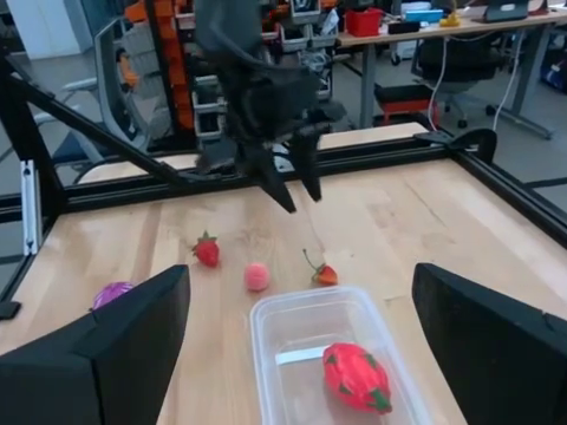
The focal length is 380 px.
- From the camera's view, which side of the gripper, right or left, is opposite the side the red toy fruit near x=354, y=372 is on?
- left
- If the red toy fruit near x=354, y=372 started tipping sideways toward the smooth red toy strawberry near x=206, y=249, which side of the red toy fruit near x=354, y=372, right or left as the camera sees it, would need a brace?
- left
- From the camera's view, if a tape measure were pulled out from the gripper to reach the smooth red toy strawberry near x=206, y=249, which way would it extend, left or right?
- left
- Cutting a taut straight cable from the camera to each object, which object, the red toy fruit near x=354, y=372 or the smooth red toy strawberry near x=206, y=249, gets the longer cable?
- the smooth red toy strawberry
